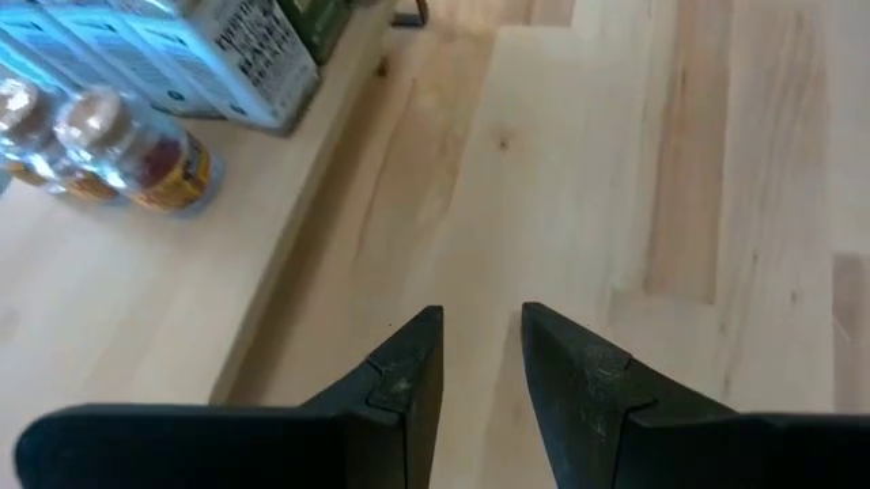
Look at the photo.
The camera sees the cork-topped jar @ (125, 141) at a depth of 18.1 centimetres.
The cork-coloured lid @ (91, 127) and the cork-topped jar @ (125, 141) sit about 1.2 centimetres from each other.
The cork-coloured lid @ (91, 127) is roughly 3.0 centimetres across.
